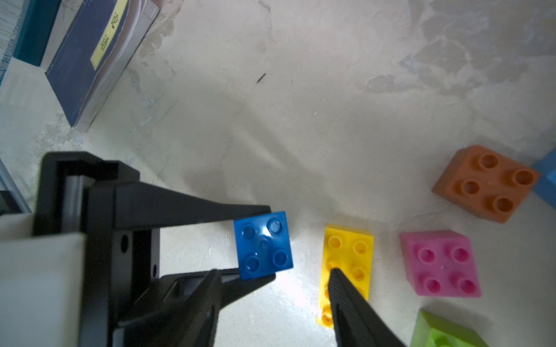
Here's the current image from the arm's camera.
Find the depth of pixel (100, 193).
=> The camera is 8.7 cm from pixel (100, 193).
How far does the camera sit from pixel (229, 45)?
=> The camera is 20.0 cm from pixel (229, 45).
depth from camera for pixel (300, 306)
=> Somewhere near 16.3 cm.
